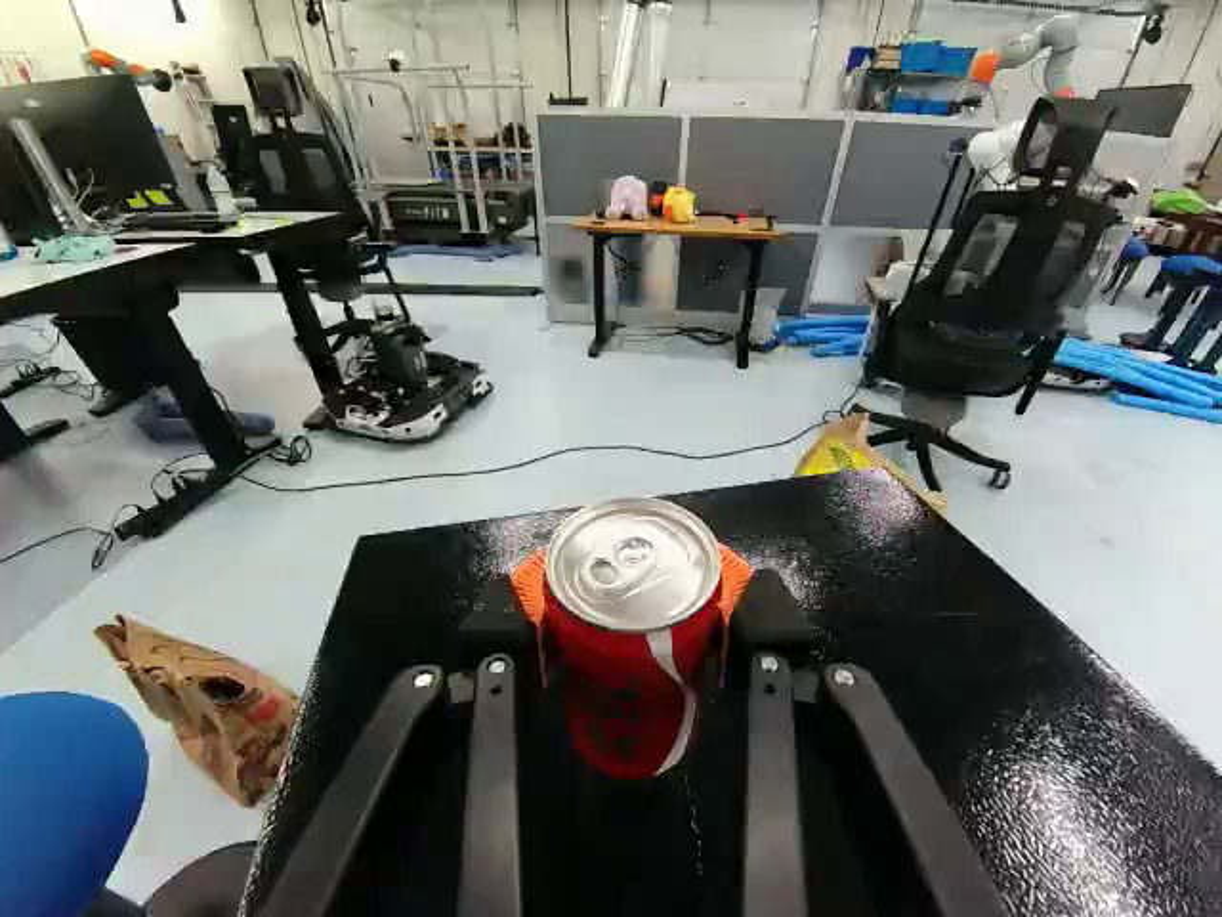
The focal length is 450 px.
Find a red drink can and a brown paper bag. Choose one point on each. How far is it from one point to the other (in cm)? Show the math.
Red drink can: pixel (634, 564), depth ≈ 14.1 cm
Brown paper bag: pixel (231, 715), depth ≈ 74.6 cm
Offset in the image plane ≈ 76.6 cm
Depth offset = 74.6 - 14.1 = 60.5 cm
Straight-line distance = sqrt(offset in the image plane^2 + depth offset^2) = sqrt(76.6^2 + 60.5^2) = 97.6 cm
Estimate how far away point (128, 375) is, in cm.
221.8
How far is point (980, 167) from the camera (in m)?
1.830
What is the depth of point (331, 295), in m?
2.394
